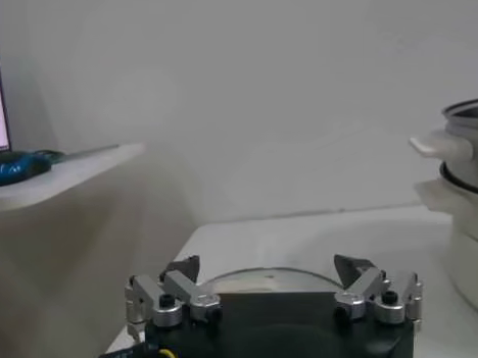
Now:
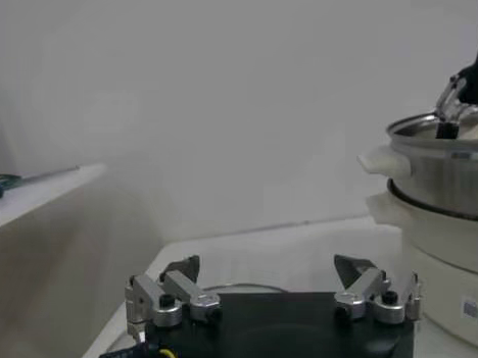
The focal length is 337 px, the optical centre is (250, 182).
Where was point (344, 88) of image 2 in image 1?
[390, 71]
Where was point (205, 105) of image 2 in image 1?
[244, 86]
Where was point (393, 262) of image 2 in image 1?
[438, 254]
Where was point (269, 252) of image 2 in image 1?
[304, 237]
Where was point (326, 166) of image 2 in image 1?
[366, 153]
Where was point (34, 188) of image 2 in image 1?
[78, 162]
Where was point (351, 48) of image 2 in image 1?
[400, 28]
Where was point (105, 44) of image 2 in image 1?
[147, 23]
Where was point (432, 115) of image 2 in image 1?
out of view
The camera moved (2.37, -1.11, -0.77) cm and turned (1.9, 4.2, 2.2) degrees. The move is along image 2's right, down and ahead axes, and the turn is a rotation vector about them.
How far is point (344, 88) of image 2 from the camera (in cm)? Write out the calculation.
In image 1: (390, 71)
Lens distortion: small
Without the rotation = (390, 71) rotated by (-1.9, -4.2, -2.2) degrees = (357, 81)
Shift in x = 357 - 344 = 13 px
Pixels from centre = 357 - 250 = 107 px
Depth = (focal length × move right - pixels from centre × move ahead) / shift = (337 × 2.37 - 107 × (-0.77)) / 13 = (798.69 - (-82.39)) / 13 = 881.08 / 13 = 67.8 cm
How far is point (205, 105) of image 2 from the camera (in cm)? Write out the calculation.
In image 1: (244, 86)
Lens distortion: small
Without the rotation = (244, 86) rotated by (-1.9, -4.2, -2.2) degrees = (216, 98)
Shift in x = 216 - 205 = 11 px
Pixels from centre = 216 - 250 = -34 px
Depth = (focal length × move right - pixels from centre × move ahead) / shift = (337 × 2.37 - (-34) × (-0.77)) / 11 = (798.69 - 26.18) / 11 = 772.51 / 11 = 70.2 cm
